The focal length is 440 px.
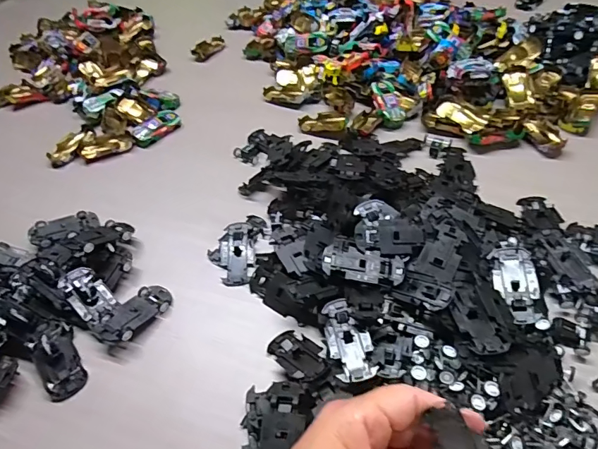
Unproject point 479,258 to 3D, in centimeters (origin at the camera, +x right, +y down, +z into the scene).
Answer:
(15.0, 2.8, 36.1)

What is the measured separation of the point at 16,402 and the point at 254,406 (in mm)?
189

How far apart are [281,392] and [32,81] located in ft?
1.94

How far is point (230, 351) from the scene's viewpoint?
349 mm

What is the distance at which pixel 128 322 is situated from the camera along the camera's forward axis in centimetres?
36.3

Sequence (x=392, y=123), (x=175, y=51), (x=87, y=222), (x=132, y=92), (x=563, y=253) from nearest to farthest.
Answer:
1. (x=563, y=253)
2. (x=87, y=222)
3. (x=392, y=123)
4. (x=132, y=92)
5. (x=175, y=51)

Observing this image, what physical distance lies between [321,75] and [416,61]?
0.13 meters

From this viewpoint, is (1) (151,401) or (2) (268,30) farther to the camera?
(2) (268,30)

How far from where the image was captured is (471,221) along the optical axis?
1.220 feet

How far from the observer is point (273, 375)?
1.099 ft

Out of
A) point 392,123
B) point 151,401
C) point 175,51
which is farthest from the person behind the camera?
point 175,51

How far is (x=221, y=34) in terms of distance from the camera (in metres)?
0.72

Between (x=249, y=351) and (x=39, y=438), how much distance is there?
0.16m

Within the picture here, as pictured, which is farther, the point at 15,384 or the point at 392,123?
the point at 392,123

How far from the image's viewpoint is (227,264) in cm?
40.6

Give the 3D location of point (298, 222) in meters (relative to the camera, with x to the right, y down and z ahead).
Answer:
(0.000, -0.002, 0.421)

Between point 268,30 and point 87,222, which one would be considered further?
point 268,30

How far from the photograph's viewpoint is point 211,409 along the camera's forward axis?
0.32 m

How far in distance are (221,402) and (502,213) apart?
300 millimetres

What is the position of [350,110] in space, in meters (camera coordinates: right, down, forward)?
(0.064, -0.142, 0.544)

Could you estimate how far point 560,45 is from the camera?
0.58 m

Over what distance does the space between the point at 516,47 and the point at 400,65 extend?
0.15 m

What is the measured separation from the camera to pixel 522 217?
1.353 feet
